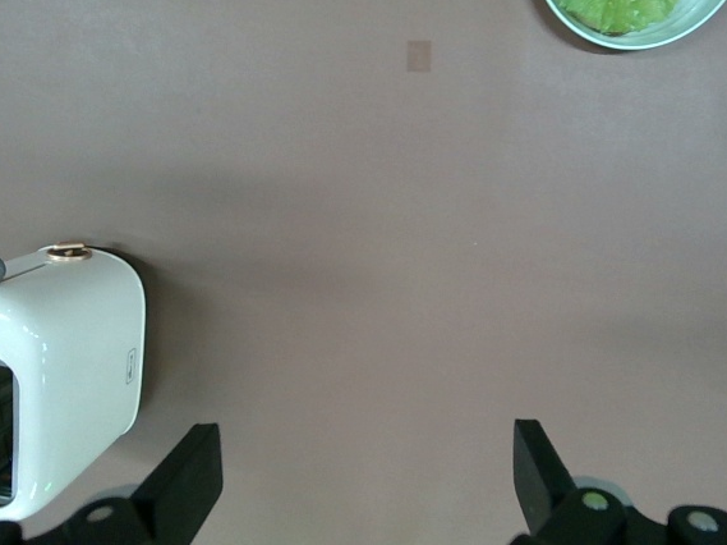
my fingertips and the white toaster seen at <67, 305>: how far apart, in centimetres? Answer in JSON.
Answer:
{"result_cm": 41.3}
